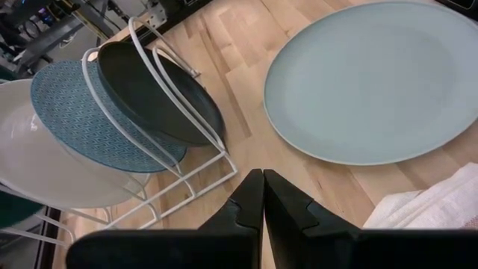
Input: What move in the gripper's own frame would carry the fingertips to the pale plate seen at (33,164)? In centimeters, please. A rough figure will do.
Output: 27 cm left, 8 cm down, 17 cm forward
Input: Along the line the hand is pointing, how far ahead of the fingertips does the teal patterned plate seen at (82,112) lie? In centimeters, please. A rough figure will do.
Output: 20 cm
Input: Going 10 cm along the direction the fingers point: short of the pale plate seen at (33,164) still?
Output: yes
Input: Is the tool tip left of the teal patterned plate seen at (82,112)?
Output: no
